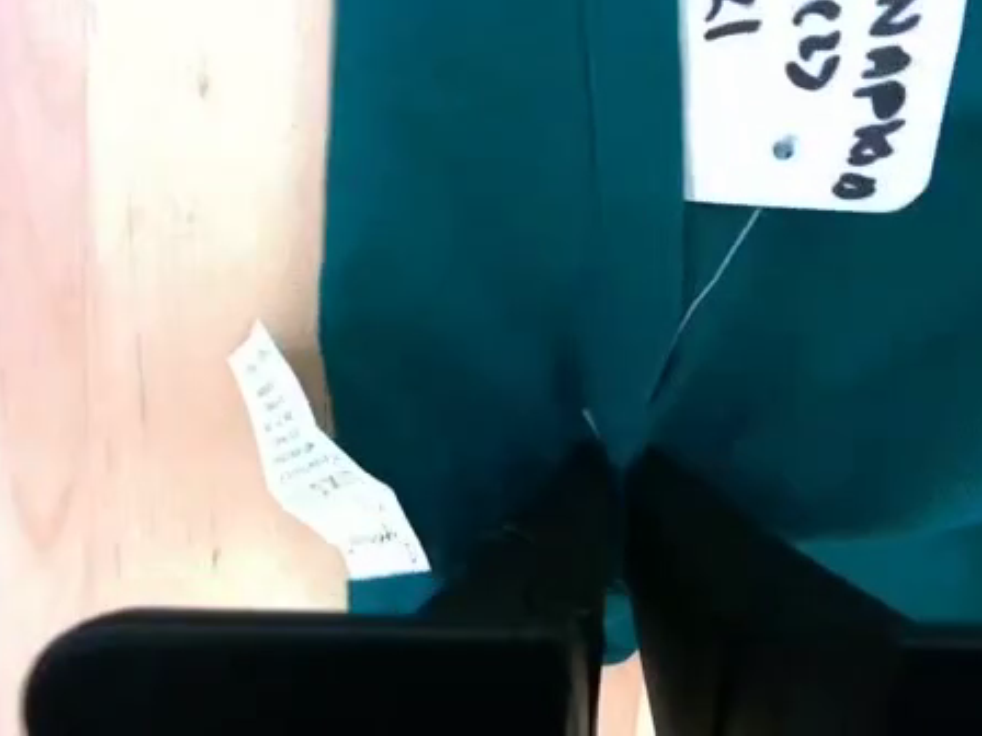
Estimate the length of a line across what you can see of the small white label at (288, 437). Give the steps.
Real size ≈ 4.4 cm
Opposite edges: (228, 360), (395, 575)
Size in pixels = √((395 - 228)² + (575 - 360)²) = 272 px
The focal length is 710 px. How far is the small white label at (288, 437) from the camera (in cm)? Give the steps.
Depth = focal length × real size / size in pixels = 710 × 4.4 / 272 = 11.5 cm
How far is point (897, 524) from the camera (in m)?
0.102
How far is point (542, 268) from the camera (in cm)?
10.4
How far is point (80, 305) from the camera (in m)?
0.113
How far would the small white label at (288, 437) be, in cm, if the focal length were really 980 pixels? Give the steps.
Depth = focal length × real size / size in pixels = 980 × 4.4 / 272 = 15.9 cm
